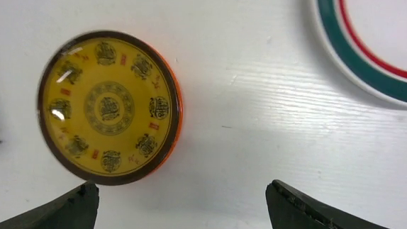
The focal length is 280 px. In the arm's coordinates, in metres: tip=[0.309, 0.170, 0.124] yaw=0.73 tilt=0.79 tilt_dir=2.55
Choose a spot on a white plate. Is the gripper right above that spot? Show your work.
White plate: pixel (366, 35)
Spot straight below the gripper: (213, 154)
Offset right in the picture ~ 0.129 m
Offset up in the picture ~ 0.102 m
Picture right, in the arm's axes = (cos(yaw), sin(yaw)) = (cos(0.73), sin(0.73)) = (0.745, 0.667)
Picture up, in the arm's axes = (-sin(yaw), cos(yaw)) = (-0.667, 0.745)
Move = offset right * picture right + offset up * picture up = 0.129 * (0.745, 0.667) + 0.102 * (-0.667, 0.745) = (0.028, 0.162) m
New position = tip + move = (0.309, 0.170) + (0.028, 0.162) = (0.337, 0.332) m
Distance to move = sqrt(0.028**2 + 0.162**2) = 0.164 m
Lined up (within 0.02 m)? 0.164 >= 0.02, so no
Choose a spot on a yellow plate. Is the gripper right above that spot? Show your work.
Yellow plate: pixel (108, 107)
Spot straight below the gripper: (213, 154)
Offset right in the picture ~ -0.103 m
Offset up in the picture ~ 0.048 m
Picture right, in the arm's axes = (cos(yaw), sin(yaw)) = (cos(0.73), sin(0.73)) = (0.745, 0.667)
Picture up, in the arm's axes = (-sin(yaw), cos(yaw)) = (-0.667, 0.745)
Move = offset right * picture right + offset up * picture up = -0.103 * (0.745, 0.667) + 0.048 * (-0.667, 0.745) = (-0.109, -0.033) m
New position = tip + move = (0.309, 0.170) + (-0.109, -0.033) = (0.200, 0.137) m
Distance to move = sqrt((-0.109)**2 + (-0.033)**2) = 0.114 m
Lined up (within 0.02 m)? 0.114 >= 0.02, so no
